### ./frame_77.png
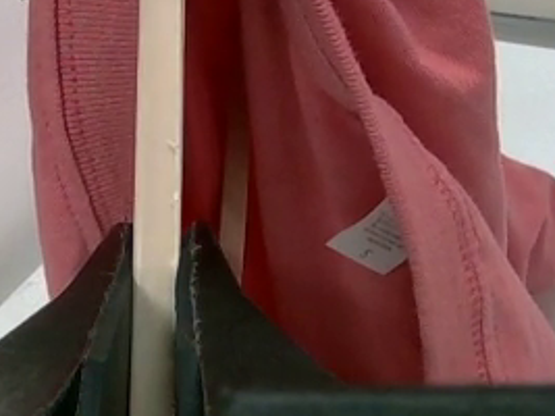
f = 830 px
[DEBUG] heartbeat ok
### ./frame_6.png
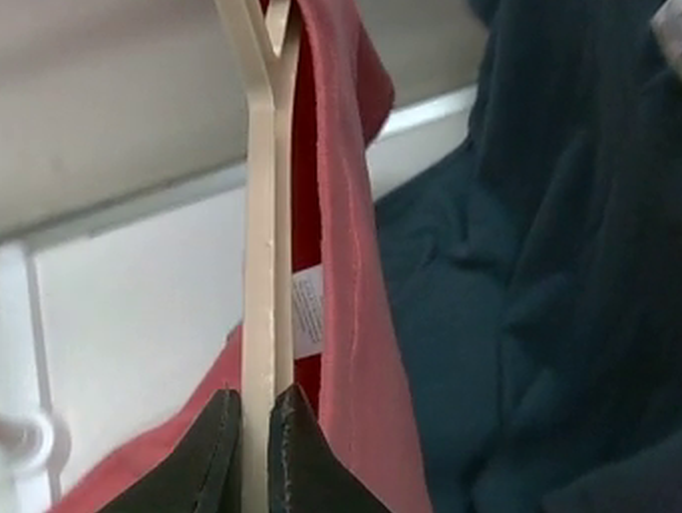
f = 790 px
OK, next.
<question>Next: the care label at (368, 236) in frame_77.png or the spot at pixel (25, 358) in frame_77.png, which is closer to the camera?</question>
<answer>The spot at pixel (25, 358) in frame_77.png.</answer>
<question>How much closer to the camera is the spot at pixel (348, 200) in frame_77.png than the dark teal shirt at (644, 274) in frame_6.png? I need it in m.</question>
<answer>0.212 m.</answer>
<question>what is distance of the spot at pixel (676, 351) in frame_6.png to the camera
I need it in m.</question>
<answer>0.356 m.</answer>
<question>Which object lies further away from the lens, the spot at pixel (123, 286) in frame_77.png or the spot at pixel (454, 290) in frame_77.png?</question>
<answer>The spot at pixel (454, 290) in frame_77.png.</answer>
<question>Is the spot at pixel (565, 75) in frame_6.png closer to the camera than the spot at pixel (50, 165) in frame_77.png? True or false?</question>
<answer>False.</answer>
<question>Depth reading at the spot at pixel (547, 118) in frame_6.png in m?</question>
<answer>0.507 m.</answer>
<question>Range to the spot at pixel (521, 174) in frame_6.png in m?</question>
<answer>0.560 m.</answer>
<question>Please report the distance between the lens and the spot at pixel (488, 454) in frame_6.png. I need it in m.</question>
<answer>0.566 m.</answer>
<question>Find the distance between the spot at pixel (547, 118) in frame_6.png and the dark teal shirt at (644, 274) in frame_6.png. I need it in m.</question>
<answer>0.153 m.</answer>
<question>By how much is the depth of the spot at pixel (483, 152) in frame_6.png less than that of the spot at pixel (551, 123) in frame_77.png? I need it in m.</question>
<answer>0.129 m.</answer>
